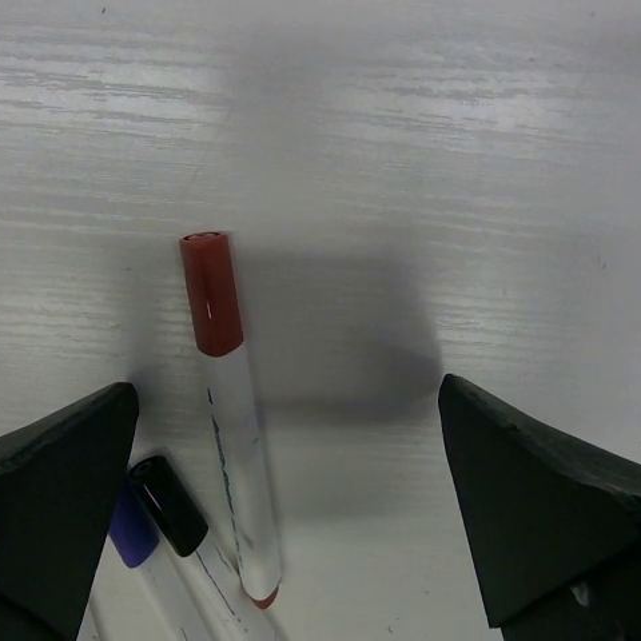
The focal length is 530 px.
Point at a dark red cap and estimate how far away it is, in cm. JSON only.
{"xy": [210, 277], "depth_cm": 13.1}
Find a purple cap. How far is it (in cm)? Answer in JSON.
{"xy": [135, 540], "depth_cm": 15.8}
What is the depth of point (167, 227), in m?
0.13
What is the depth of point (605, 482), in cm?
7.5
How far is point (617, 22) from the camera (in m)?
0.12
